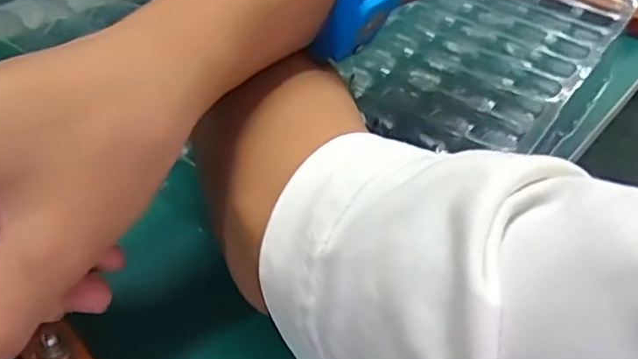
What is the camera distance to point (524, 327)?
0.117 m

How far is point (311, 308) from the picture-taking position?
0.162 metres

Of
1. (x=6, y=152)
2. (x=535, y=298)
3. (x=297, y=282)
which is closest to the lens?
(x=535, y=298)

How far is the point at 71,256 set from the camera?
0.491 ft

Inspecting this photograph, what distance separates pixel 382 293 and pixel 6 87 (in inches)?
4.19

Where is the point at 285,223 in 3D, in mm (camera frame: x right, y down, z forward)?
(-10, 13, 171)

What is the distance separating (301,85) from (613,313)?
0.433 ft

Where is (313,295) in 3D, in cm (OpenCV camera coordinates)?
(-0.2, 3.1, 16.1)

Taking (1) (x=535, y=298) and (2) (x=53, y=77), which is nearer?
(1) (x=535, y=298)

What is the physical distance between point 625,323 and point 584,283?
0.034 ft

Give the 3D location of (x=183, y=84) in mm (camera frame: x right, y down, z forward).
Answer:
(-37, -26, 164)

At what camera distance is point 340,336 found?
0.511 ft

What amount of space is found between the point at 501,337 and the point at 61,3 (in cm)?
36.0

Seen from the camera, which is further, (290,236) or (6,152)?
(290,236)

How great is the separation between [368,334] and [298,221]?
0.039 meters

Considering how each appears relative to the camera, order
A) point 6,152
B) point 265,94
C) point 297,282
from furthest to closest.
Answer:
point 265,94 → point 297,282 → point 6,152

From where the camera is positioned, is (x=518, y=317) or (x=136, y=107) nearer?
(x=518, y=317)

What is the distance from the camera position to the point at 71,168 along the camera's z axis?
5.79 inches

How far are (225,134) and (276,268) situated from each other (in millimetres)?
53

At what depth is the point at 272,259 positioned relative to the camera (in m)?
0.173

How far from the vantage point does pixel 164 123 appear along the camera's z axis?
161 mm

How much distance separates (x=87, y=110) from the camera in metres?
0.151

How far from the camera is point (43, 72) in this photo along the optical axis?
0.507 ft
